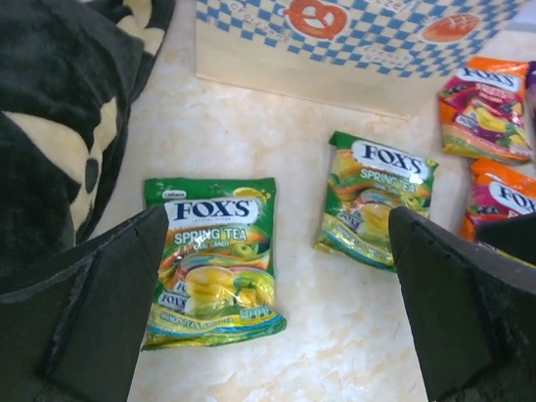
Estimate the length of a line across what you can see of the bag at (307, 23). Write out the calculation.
True size ≈ 27.8 cm
Endpoints: (197, 23), (506, 23)
Size in the image = 506 - 197 = 309 px
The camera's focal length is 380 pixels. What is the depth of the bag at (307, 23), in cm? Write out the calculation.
Depth = focal length * true size / size in the image = 380 * 27.8 / 309 = 34.2 cm
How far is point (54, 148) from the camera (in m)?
0.278
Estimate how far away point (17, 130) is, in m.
0.253
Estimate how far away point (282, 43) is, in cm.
36.3
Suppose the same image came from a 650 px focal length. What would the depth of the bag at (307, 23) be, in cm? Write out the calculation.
Depth = focal length * true size / size in the image = 650 * 27.8 / 309 = 58.5 cm
